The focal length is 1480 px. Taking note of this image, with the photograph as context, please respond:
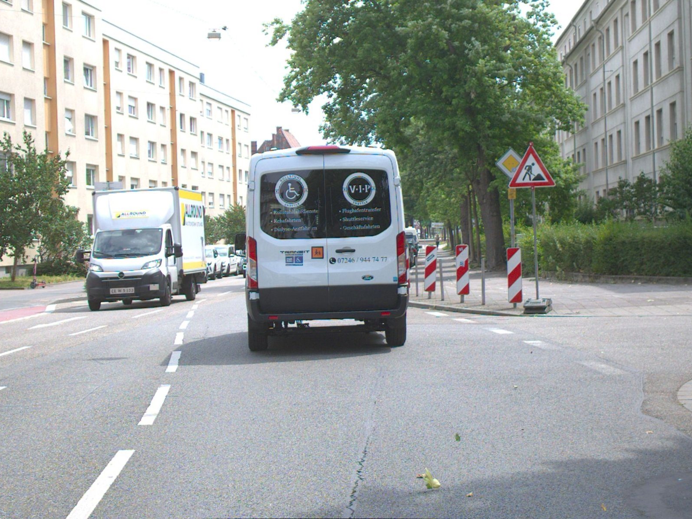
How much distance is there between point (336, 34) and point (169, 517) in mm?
47186

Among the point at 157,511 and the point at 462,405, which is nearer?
the point at 157,511

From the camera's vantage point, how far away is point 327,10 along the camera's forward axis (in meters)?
53.0

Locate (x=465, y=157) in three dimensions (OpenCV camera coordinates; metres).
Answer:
(5.22, -4.42, 64.83)

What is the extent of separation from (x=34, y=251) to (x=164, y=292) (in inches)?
969

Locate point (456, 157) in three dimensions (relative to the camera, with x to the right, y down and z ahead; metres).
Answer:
(4.89, -4.50, 66.05)

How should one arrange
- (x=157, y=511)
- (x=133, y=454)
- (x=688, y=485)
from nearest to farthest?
(x=157, y=511) → (x=688, y=485) → (x=133, y=454)

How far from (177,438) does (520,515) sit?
3691mm

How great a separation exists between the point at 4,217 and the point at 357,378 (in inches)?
1877

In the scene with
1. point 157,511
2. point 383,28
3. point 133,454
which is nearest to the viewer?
point 157,511

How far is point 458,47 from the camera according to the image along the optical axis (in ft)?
170

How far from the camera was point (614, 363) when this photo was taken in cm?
1590

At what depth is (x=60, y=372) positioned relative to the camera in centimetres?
1663

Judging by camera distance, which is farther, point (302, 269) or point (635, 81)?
point (635, 81)

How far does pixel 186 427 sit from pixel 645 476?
12.7 ft

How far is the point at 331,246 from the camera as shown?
17292 millimetres

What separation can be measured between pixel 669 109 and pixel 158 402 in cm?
5731

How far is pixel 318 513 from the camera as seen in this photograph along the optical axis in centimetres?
807

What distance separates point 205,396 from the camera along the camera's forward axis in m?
13.6

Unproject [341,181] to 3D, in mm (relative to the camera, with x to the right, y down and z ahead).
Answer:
(-61, -910, 17497)

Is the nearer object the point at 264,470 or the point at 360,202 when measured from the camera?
the point at 264,470

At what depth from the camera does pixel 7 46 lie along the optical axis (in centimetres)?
6718

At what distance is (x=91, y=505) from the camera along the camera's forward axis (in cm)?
825
